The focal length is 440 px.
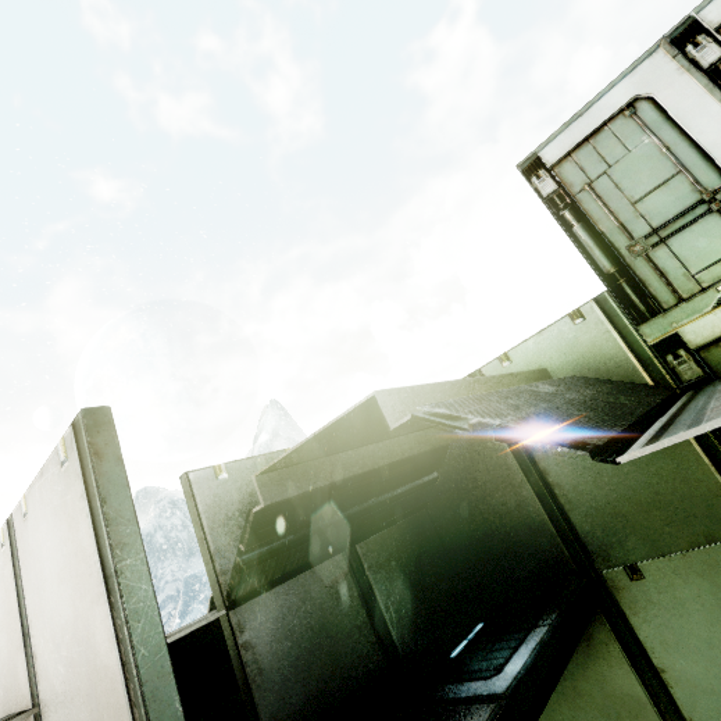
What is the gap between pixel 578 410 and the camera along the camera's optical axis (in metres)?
2.98

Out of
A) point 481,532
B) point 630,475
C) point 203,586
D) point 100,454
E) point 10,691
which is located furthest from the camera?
point 203,586

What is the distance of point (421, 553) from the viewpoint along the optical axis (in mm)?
5791

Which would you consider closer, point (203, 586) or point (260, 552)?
point (260, 552)

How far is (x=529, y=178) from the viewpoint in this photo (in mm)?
5650

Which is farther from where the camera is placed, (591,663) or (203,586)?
(203,586)

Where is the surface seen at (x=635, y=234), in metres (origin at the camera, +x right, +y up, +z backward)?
(2.99, 1.38, -4.97)

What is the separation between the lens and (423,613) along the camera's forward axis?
5.65 meters

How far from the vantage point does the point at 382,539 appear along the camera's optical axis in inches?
229

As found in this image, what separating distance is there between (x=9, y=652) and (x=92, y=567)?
7.19ft

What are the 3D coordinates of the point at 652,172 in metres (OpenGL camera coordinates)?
(3.10, 2.01, -4.85)

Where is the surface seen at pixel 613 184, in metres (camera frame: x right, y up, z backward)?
(2.82, 1.98, -5.08)

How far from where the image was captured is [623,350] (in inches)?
199

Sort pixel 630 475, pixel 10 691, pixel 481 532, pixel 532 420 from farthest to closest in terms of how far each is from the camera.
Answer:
pixel 481 532 → pixel 630 475 → pixel 10 691 → pixel 532 420

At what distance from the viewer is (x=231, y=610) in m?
4.09

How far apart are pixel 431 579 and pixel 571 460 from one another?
2.41 meters

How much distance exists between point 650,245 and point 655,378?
143 cm

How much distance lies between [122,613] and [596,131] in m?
6.21

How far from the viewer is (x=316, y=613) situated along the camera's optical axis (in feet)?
15.3

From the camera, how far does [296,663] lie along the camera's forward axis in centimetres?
427

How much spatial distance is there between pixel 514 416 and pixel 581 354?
319 centimetres

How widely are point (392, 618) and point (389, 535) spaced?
962 mm

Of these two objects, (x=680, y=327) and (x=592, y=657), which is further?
(x=592, y=657)
